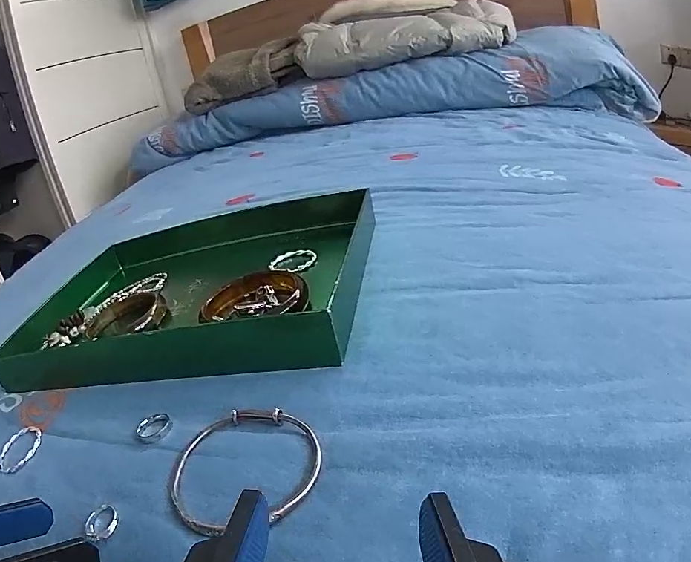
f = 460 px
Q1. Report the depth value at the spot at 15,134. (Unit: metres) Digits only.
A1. 1.184

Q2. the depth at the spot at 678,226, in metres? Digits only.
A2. 0.340

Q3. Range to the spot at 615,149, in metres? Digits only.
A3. 0.645

